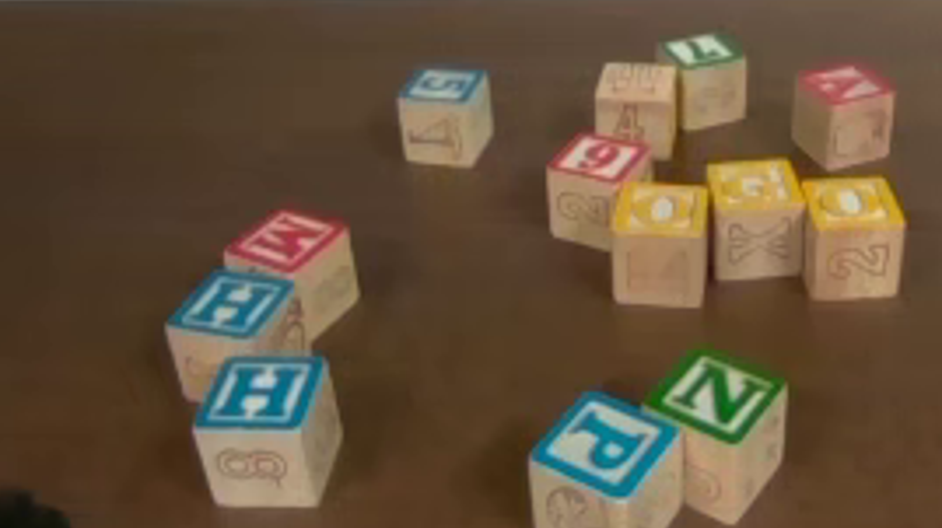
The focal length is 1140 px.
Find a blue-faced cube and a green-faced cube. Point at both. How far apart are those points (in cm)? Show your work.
Blue-faced cube: at (611, 452), depth ≈ 29.2 cm
Green-faced cube: at (719, 396), depth ≈ 30.9 cm
Difference across the image ≈ 3.1 cm
Depth difference = 30.9 − 29.2 = 1.7 cm
Total distance = √(difference across the image² + depth difference²) = √(3.1² + 1.7²) = 3.5 cm
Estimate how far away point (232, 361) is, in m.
0.32
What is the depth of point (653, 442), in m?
0.29
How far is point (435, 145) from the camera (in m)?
0.47
